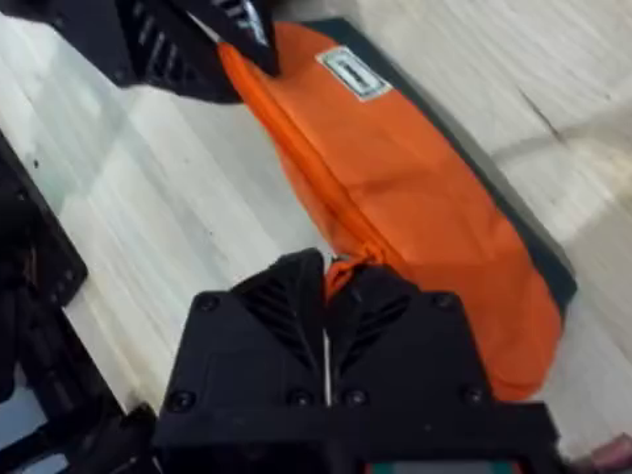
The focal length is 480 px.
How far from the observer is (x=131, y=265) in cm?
43.0

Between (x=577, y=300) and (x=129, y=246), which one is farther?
(x=129, y=246)

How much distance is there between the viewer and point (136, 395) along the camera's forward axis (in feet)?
1.519

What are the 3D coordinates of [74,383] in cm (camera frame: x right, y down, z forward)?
(-101.3, 61.6, 204.2)

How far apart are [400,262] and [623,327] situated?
13.1cm

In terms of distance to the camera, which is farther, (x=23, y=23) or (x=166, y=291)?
(x=23, y=23)

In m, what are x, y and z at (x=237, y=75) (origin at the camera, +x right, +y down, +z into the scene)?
(-0.036, -0.074, 0.221)

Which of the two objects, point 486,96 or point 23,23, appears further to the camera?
point 23,23

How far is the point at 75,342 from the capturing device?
198.7 cm

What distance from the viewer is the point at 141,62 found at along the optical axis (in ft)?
0.732

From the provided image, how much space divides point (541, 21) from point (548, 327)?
0.149 m

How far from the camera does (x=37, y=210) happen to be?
18.46 inches

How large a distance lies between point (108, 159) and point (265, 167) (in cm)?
16.7

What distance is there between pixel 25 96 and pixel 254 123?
274 millimetres

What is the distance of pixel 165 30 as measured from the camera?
21.7cm

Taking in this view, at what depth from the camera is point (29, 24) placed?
1.433 ft

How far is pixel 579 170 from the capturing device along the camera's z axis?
0.238m

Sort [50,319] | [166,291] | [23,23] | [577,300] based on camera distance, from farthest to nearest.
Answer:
[50,319], [23,23], [166,291], [577,300]

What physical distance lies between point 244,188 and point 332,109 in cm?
14.2

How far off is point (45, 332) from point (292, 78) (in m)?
2.259

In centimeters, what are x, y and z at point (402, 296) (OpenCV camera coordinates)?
(2.7, 1.9, 15.2)

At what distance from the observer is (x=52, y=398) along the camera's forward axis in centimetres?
211.4

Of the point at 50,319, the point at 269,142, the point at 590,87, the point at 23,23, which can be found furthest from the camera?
the point at 50,319
